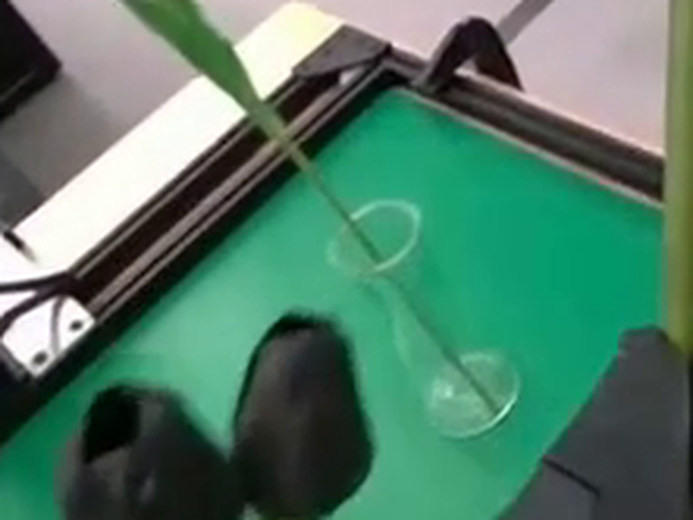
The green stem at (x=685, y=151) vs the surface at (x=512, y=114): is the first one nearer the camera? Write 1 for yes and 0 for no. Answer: 1
